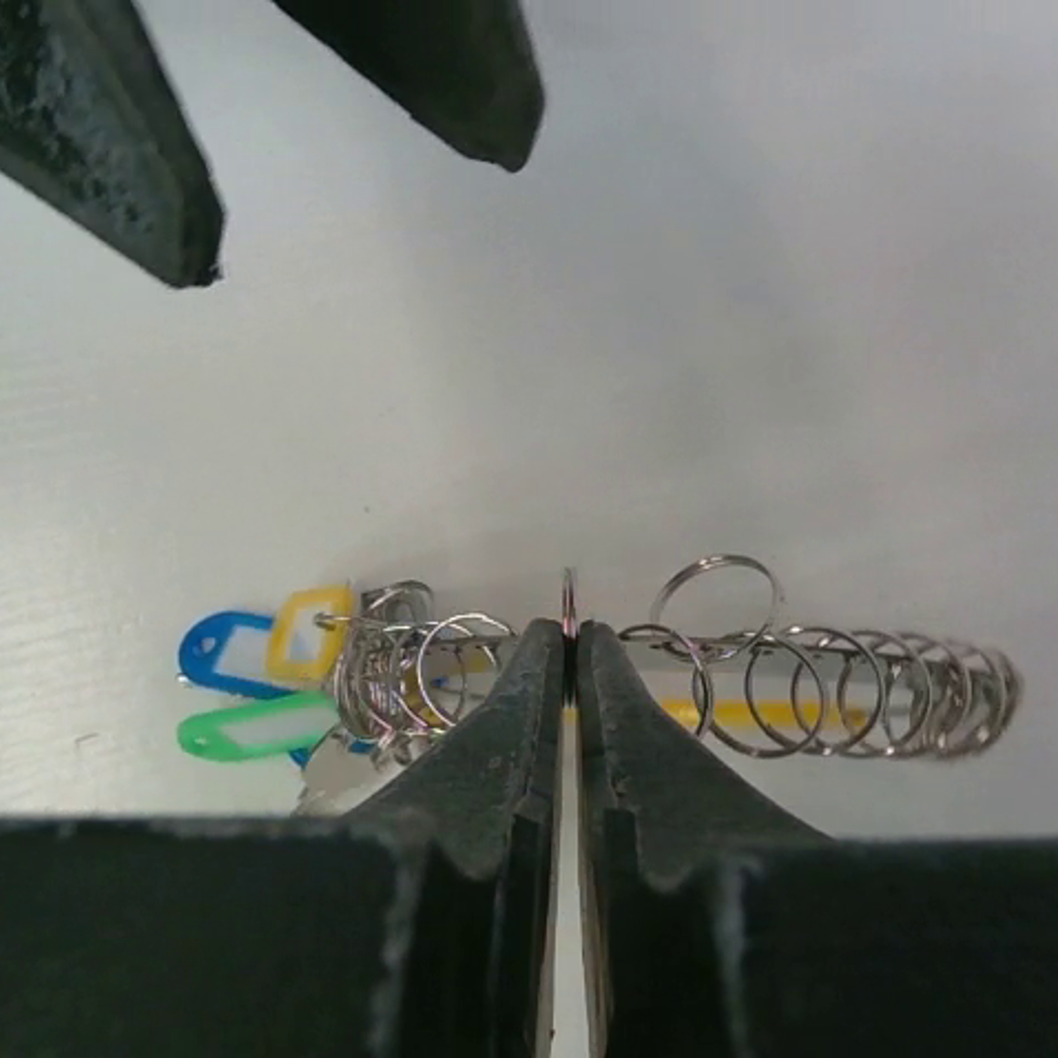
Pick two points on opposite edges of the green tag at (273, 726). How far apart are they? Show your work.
Actual span ≈ 4.0 cm
Opposite edges: (181, 745), (335, 714)
Apparent span = √((335 − 181)² + (745 − 714)²) = 157 px
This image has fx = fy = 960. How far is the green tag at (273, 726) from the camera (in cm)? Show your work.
Depth = focal length × actual span / apparent span = 960 × 4.0 / 157 = 24.5 cm
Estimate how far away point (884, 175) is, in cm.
31.6
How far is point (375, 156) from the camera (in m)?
0.298
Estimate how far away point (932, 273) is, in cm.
30.7
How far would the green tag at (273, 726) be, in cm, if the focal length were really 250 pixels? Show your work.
Depth = focal length × actual span / apparent span = 250 × 4.0 / 157 = 6.4 cm
